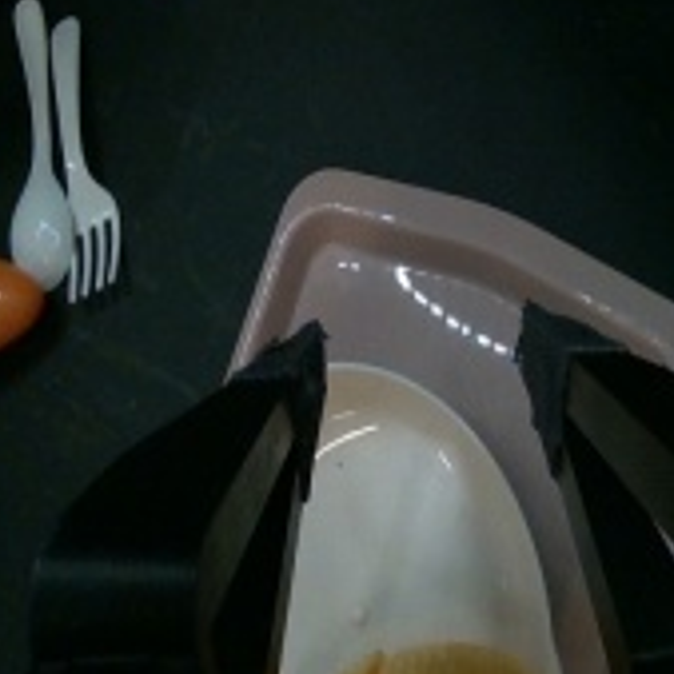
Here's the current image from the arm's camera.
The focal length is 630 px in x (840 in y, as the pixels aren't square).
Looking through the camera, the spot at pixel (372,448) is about 0.208 meters away.
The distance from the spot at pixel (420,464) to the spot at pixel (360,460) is 0.020 meters.
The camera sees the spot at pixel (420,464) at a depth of 0.202 meters.
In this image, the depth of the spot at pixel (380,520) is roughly 0.206 meters.
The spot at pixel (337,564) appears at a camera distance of 0.211 meters.
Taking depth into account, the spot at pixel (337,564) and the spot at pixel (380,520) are 0.018 meters apart.
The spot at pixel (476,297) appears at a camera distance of 0.224 meters.
